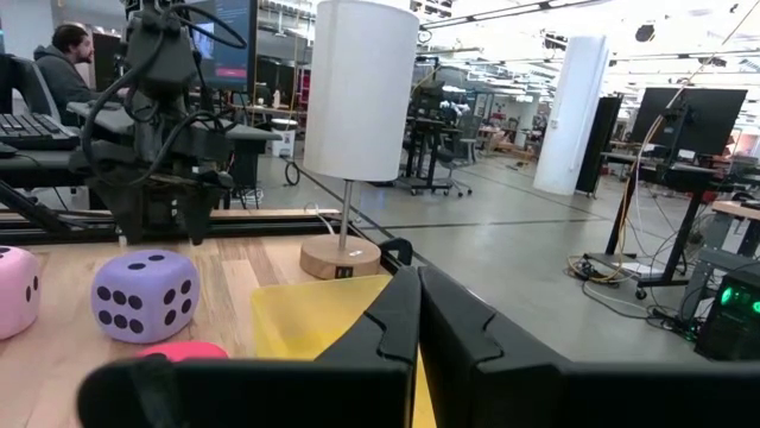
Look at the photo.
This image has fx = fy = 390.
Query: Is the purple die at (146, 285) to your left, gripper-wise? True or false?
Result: true
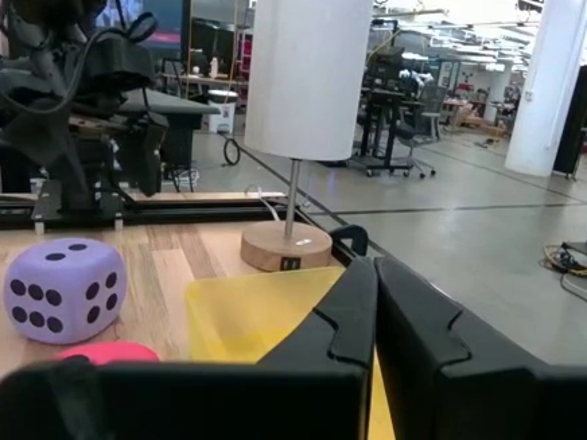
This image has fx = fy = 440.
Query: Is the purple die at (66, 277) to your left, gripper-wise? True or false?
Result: true
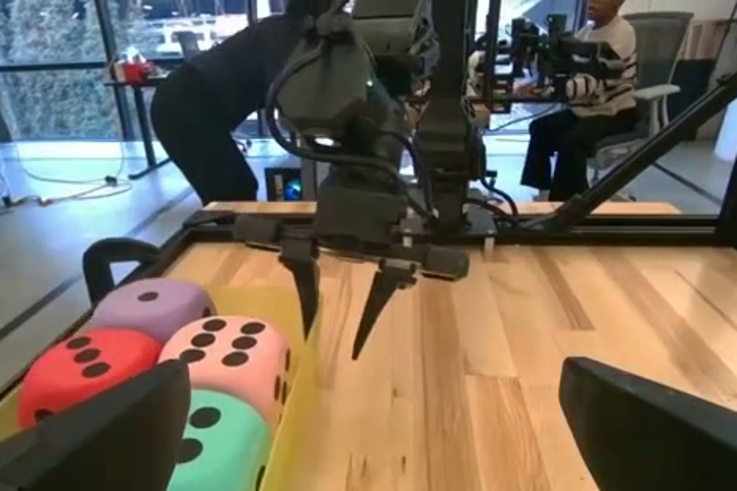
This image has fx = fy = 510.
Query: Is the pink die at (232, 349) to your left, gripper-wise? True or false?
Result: true
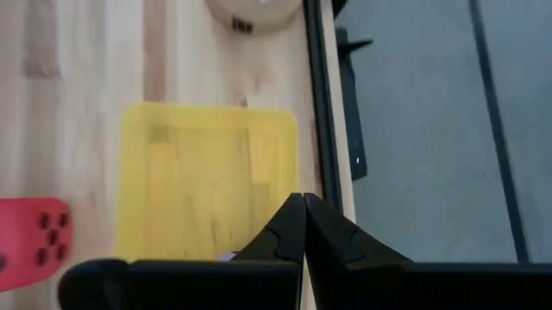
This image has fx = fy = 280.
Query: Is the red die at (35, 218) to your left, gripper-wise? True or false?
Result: true
